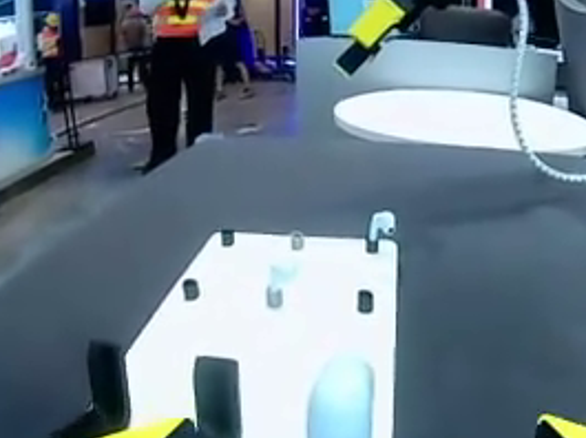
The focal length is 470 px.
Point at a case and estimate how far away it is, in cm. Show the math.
Location: (339, 423)
Endpoints: (305, 430), (372, 433)
Apparent size = sqrt((372 - 305)**2 + (433 - 430)**2) = 67 px
True size ~ 2.3 cm
Depth = focal length * true size / apparent size = 470 * 2.3 / 67 = 16.1 cm
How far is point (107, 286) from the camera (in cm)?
32.1
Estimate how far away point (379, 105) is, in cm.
110.5
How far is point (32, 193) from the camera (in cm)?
246.4
